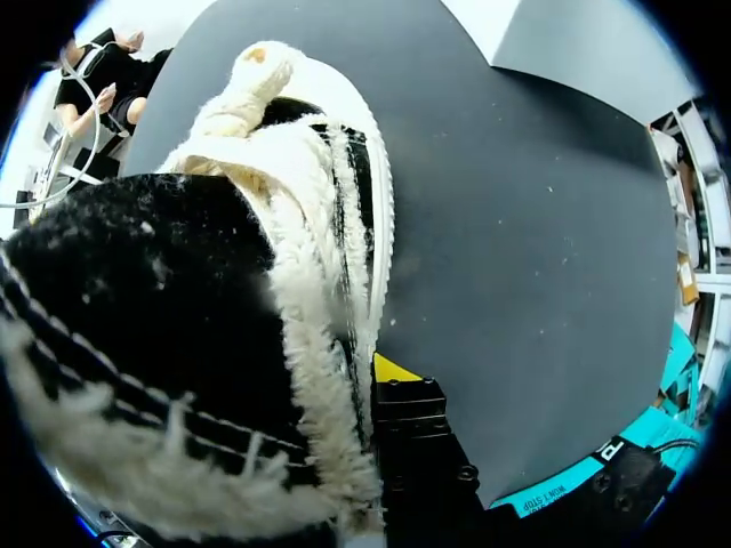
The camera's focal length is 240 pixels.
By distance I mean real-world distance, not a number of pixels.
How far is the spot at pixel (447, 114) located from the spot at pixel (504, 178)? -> 0.054 m
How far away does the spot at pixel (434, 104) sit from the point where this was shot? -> 0.124 m
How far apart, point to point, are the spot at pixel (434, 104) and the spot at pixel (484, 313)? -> 0.133 m
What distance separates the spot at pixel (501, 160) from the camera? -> 0.122 m
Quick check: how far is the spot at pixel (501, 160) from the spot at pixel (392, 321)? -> 0.119 m
